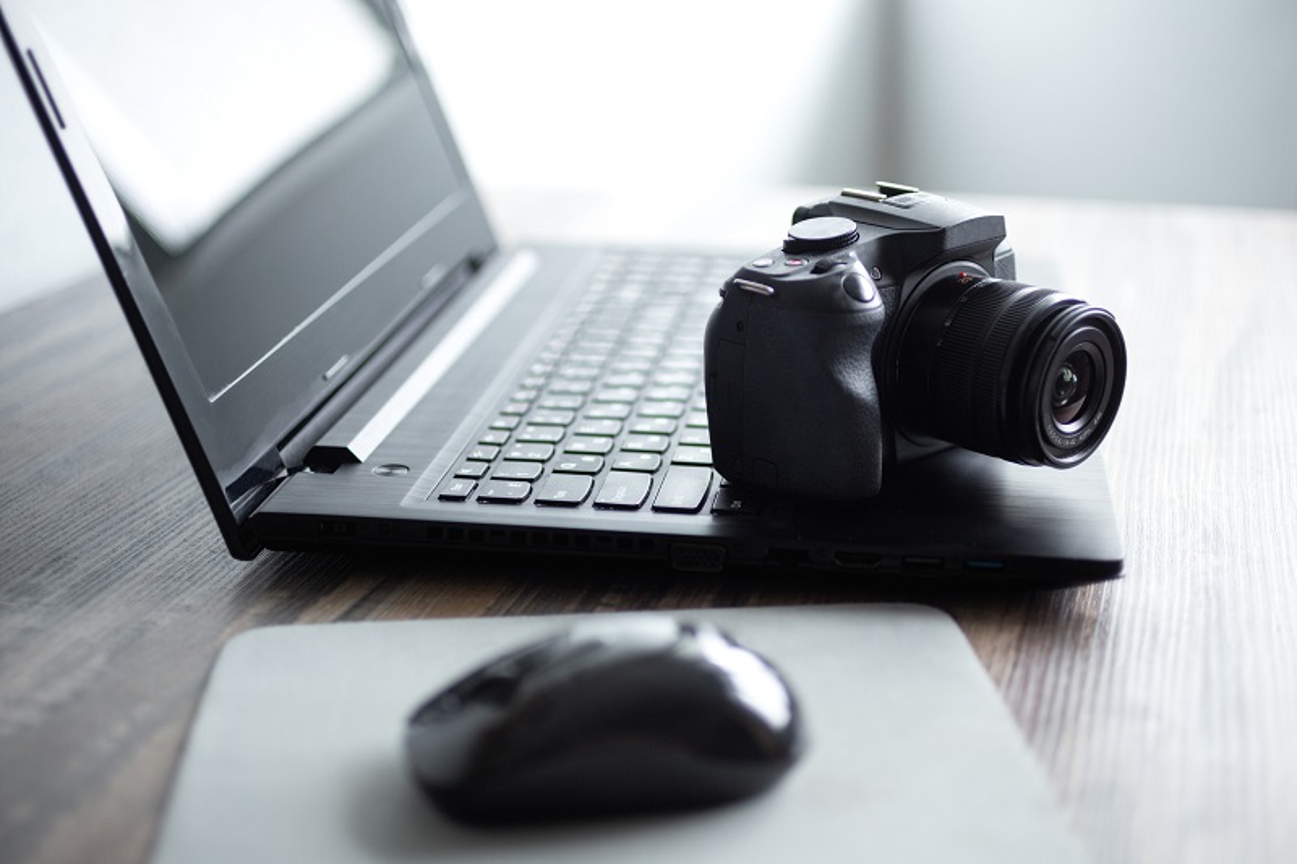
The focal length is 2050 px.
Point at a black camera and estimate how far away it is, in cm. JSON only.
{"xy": [900, 349], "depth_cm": 69.6}
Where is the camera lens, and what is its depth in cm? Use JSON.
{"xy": [1007, 368], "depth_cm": 66.4}
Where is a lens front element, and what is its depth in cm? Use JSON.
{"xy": [1072, 386], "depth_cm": 68.7}
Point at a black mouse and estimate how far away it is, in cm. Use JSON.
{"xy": [607, 727], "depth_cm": 53.8}
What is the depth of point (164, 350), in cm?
67.0
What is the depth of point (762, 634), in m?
0.634
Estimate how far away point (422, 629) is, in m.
0.644
